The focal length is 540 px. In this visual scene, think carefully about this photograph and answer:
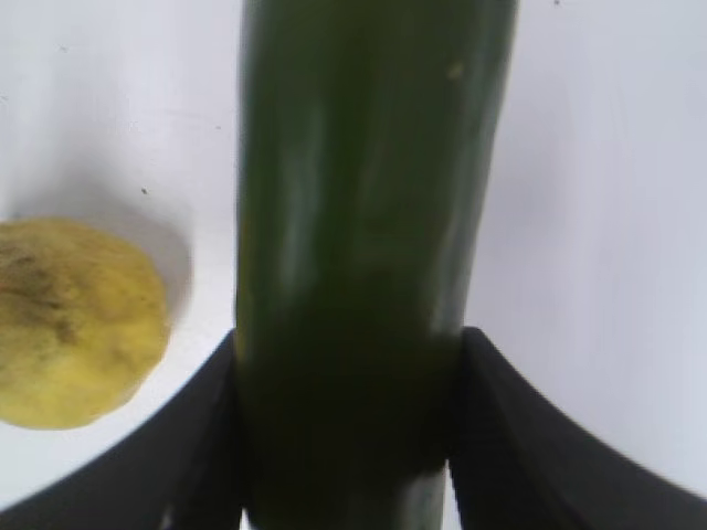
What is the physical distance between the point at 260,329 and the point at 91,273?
3.94 inches

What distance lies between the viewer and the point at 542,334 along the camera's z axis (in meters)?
0.227

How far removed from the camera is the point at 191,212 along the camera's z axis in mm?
216

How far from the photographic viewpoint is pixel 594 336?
0.747 ft

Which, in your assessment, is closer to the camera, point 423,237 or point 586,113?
point 423,237

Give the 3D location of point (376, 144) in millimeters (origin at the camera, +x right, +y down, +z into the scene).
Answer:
(3, -15, 79)

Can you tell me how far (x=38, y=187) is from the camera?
212 mm

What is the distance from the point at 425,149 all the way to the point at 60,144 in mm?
181

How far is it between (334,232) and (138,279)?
0.118m

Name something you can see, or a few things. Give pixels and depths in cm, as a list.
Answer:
- pear (72, 321): 16.0 cm

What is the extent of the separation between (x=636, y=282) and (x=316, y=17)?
19.9 cm

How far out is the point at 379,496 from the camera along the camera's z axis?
0.098m

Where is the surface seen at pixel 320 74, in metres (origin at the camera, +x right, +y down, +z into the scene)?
(-0.005, -0.024, 0.076)

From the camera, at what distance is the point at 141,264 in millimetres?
184

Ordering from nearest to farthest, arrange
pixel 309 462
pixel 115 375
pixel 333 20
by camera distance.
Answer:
pixel 333 20, pixel 309 462, pixel 115 375

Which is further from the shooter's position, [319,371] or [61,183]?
[61,183]

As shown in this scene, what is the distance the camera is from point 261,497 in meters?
0.099

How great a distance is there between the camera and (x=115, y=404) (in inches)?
7.20
